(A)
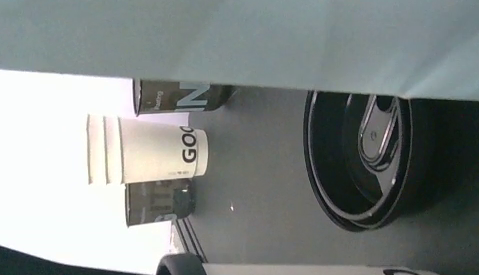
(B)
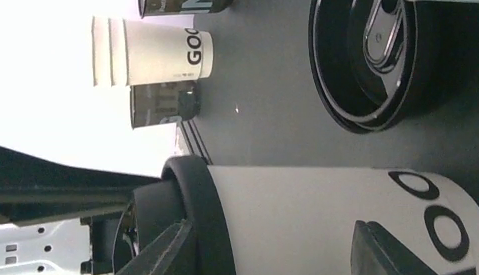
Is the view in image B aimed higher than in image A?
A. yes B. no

B

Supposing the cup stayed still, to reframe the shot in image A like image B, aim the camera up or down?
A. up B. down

B

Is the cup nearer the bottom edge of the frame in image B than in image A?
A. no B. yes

A

